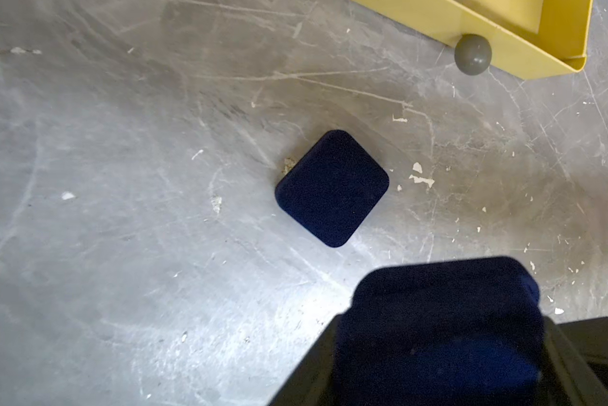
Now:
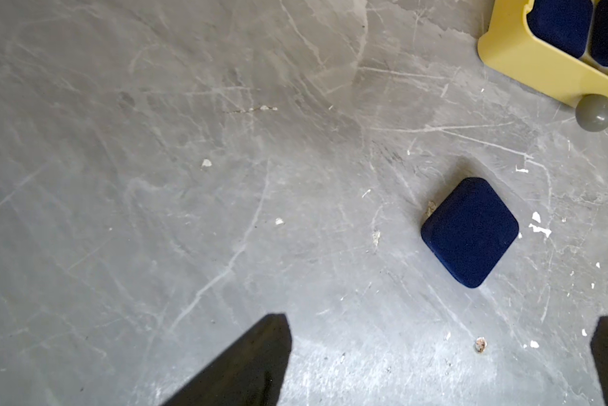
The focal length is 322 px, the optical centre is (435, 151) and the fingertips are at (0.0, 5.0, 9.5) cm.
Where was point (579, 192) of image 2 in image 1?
[464, 139]
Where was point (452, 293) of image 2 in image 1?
[320, 253]
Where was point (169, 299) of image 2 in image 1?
out of view
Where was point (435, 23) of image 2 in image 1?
out of view
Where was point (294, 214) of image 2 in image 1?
[90, 185]
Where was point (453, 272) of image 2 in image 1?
[314, 233]
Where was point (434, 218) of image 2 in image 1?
[288, 178]
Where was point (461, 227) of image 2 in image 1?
[319, 186]
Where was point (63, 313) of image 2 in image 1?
out of view
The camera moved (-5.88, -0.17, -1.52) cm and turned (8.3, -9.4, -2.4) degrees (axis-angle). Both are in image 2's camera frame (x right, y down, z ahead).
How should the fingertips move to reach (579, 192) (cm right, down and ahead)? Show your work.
In image 1: (464, 139)
Lens distortion: small
Corrected for the turn = (464, 139) rotated by (-8.3, 9.4, 2.4) degrees = (518, 189)
Shift in x = 518 − 579 = -61 px
Pixels from centre = 518 − 435 = 83 px
Depth = (focal length × move right − pixels from centre × move ahead) / shift = (322 × (-5.88) − 83 × (-1.52)) / (-61) = (-1893.36 − (-126.16)) / (-61) = -1767.2 / (-61) = 29.0 cm
Right of the camera ≈ 12.9 cm
Down from the camera ≈ 3.5 cm
From the fingertips = (right, down, depth) − fingertips = (12.9, 3.5, 29.0) − (0.0, 5.0, 9.5) = (12.9, -1.5, 19.5) cm
Would the fingertips close on that exact spot? no
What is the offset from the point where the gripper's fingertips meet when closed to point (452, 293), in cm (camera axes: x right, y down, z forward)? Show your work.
In image 1: (320, 253)
Lens distortion: small
Corrected for the turn = (320, 253) rotated by (-8.3, 9.4, 2.4) degrees = (367, 297)
Shift in x = 367 − 452 = -85 px
Pixels from centre = 367 − 435 = -68 px
Depth = (focal length × move right − pixels from centre × move ahead) / shift = (322 × (-5.88) − (-68) × (-1.52)) / (-85) = (-1893.36 − 103.36) / (-85) = -1996.72 / (-85) = 23.5 cm
Right of the camera ≈ 1.2 cm
Down from the camera ≈ 9.7 cm
From the fingertips = (right, down, depth) − fingertips = (1.2, 9.7, 23.5) − (0.0, 5.0, 9.5) = (1.2, 4.7, 14.0) cm
Would the fingertips close on that exact spot? no
